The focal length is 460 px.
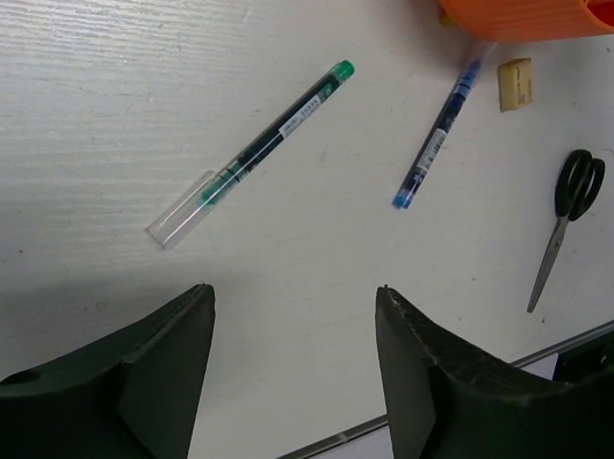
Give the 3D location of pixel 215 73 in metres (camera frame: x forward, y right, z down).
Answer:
(0.222, -0.044, -0.075)

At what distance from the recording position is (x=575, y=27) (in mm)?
230

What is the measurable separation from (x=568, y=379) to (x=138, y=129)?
0.520 m

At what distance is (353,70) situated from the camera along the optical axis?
257mm

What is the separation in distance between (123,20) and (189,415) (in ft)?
0.542

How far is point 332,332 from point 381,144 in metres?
0.126

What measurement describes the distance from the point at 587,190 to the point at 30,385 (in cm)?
46.8

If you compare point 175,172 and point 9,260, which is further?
point 175,172

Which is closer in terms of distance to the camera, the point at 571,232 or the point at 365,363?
the point at 365,363

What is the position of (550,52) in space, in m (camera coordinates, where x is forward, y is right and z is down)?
(0.358, 0.191, -0.138)

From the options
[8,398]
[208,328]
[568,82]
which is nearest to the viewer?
[8,398]

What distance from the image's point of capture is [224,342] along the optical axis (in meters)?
0.259

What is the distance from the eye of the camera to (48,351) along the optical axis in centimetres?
20.9

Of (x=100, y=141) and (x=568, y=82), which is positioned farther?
(x=568, y=82)

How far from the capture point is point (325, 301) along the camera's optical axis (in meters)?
0.293

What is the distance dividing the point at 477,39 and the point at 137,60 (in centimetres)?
22.6

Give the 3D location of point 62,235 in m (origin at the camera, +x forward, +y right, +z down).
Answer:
(0.202, -0.109, 0.003)

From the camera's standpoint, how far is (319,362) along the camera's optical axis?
11.90 inches

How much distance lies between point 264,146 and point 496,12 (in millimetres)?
143

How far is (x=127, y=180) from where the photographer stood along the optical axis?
0.211 meters

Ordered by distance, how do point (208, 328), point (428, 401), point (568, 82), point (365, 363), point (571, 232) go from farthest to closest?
point (571, 232)
point (568, 82)
point (365, 363)
point (208, 328)
point (428, 401)

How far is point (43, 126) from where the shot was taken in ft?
0.620

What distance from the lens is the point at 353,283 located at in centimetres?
30.2
